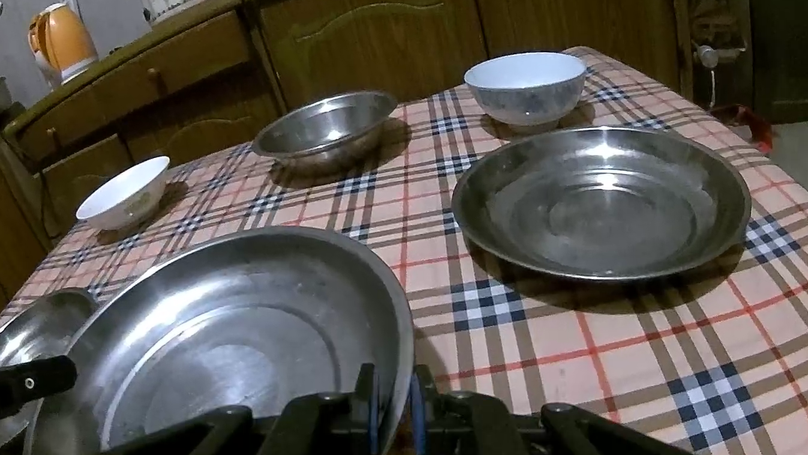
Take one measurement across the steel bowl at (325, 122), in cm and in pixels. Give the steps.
True size ≈ 13.7 cm
Edge pixels: (265, 156), (388, 115)
Apparent size = √((388 - 265)² + (156 - 115)²) = 130 px
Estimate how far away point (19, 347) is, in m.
0.358
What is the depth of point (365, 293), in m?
0.197
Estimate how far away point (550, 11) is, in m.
0.629
